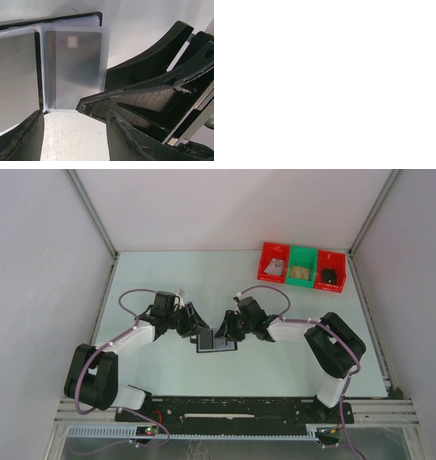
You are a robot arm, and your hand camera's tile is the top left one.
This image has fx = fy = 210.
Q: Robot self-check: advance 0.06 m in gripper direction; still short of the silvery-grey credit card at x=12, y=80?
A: No
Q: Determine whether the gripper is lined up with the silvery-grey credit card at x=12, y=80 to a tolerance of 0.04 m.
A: No
